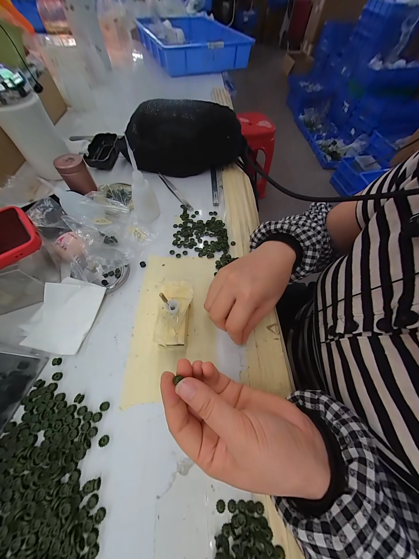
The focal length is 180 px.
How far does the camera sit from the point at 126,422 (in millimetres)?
190

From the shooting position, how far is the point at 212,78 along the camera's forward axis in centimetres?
75.5

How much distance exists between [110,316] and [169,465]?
0.176 meters

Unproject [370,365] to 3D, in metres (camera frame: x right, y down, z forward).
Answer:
(0.152, 0.082, 0.170)

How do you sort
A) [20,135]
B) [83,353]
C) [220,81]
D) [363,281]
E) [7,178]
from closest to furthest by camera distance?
[363,281]
[83,353]
[20,135]
[7,178]
[220,81]

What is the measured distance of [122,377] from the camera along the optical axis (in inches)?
8.29

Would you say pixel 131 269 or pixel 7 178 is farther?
pixel 7 178

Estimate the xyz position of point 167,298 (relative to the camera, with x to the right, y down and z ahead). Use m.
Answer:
(-0.052, 0.023, 0.224)

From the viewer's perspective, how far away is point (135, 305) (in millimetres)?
252

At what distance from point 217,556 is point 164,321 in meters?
0.198

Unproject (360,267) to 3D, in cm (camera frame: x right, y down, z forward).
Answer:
(17.5, -1.4, 20.7)

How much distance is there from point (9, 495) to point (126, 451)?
0.098m

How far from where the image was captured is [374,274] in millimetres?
193

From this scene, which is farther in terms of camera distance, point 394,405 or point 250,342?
point 250,342

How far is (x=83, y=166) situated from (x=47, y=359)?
309mm

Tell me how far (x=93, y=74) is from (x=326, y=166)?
1979 mm

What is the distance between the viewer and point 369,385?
0.166 meters

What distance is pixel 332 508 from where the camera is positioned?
0.380ft

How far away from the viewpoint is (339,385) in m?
0.195

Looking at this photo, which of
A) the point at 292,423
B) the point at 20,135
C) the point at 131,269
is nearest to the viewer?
the point at 292,423

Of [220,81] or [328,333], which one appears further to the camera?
[220,81]

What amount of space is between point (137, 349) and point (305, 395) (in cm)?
19.2

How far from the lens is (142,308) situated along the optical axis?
0.250 m
